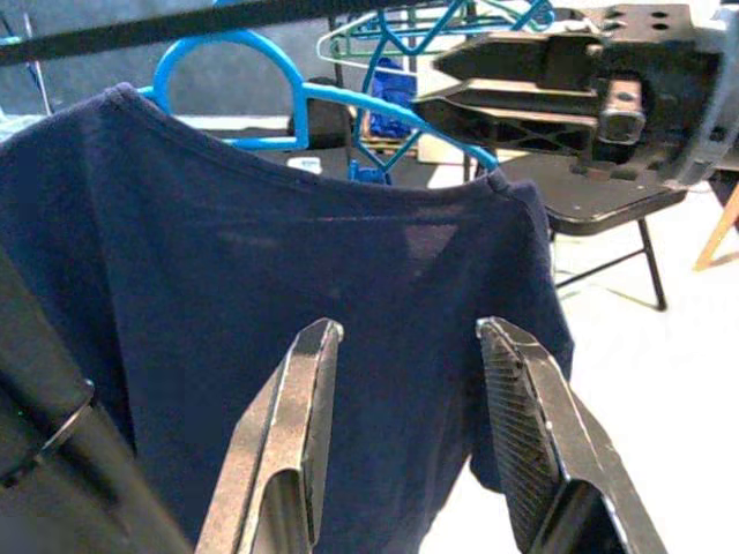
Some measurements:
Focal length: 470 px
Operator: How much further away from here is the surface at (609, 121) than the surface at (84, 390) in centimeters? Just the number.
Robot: 2.5
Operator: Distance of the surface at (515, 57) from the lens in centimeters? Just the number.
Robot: 19.1
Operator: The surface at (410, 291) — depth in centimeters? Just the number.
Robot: 28.6
